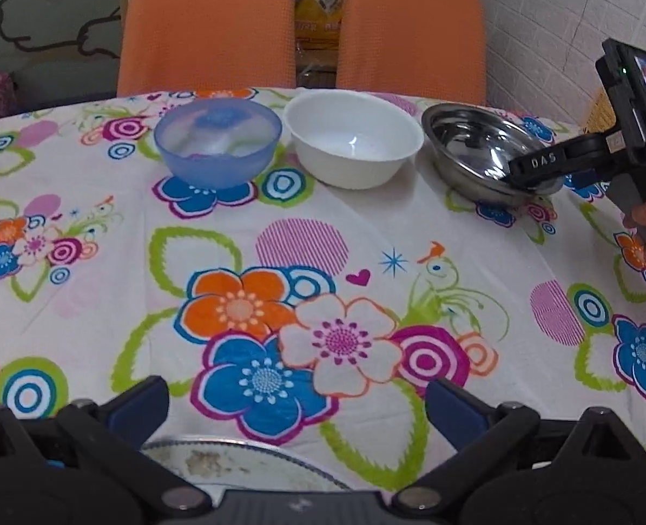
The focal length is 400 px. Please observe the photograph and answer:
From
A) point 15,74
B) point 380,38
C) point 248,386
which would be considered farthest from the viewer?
point 15,74

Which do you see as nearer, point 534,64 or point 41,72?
point 534,64

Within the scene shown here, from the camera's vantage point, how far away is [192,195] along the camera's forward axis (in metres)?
0.302

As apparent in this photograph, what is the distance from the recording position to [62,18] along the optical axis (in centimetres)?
97.3

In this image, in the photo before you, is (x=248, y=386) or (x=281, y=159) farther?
(x=281, y=159)

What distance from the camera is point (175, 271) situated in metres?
0.252

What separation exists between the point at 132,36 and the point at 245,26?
24.0cm

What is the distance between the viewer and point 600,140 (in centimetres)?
23.3

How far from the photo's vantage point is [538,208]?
36.0cm

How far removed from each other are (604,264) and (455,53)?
0.709 m

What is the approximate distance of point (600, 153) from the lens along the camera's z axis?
0.234 m

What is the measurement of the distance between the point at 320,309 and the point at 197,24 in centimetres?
72.5

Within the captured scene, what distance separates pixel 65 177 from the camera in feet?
0.987

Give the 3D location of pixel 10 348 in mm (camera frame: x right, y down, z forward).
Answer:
(-196, 52, 193)

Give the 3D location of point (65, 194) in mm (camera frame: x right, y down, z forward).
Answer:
(-216, -60, 287)

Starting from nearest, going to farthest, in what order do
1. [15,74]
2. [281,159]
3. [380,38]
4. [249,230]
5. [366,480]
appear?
[366,480], [249,230], [281,159], [380,38], [15,74]

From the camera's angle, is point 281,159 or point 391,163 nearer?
point 391,163

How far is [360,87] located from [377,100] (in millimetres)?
540

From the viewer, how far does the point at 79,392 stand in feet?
0.616

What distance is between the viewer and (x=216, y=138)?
34.6 centimetres

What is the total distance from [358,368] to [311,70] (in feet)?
3.285

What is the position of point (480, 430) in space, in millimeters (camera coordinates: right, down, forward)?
(45, 47, 102)

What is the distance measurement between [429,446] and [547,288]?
17.4cm
